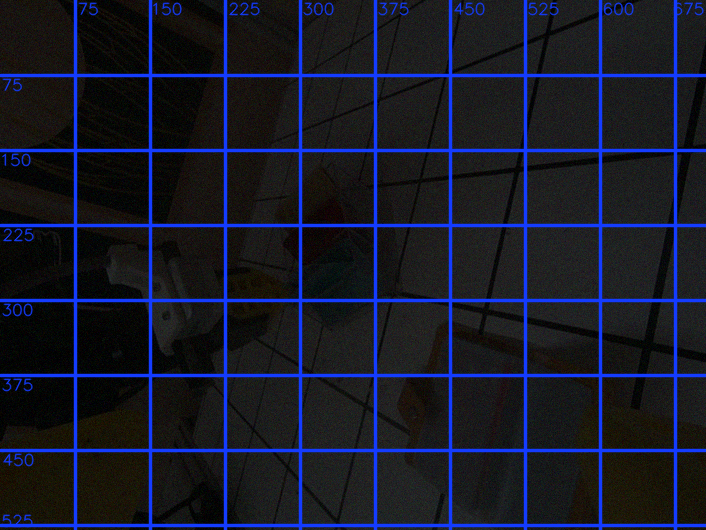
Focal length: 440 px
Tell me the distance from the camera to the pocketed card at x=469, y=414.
0.268 m.

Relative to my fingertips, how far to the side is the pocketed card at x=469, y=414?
Right 0.070 m.

